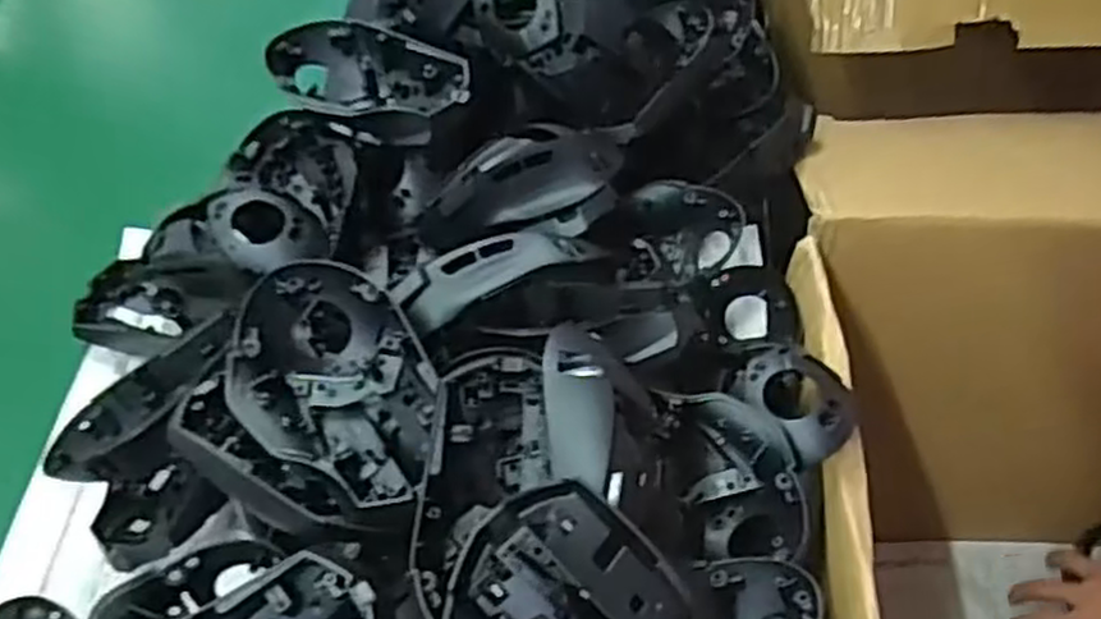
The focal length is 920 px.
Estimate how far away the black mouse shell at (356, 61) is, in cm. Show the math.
Opposite edges: (266, 68), (469, 68)
True span ≈ 11.6 cm
Span in pixels = 469 − 266 = 203 px
Distance = focal length × true span ÷ span in pixels = 920 × 11.6 ÷ 203 = 52.6 cm
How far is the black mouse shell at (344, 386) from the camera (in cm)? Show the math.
Opposite edges: (352, 267), (352, 509)
True span ≈ 10.1 cm
Span in pixels = 509 − 267 = 242 px
Distance = focal length × true span ÷ span in pixels = 920 × 10.1 ÷ 242 = 38.4 cm
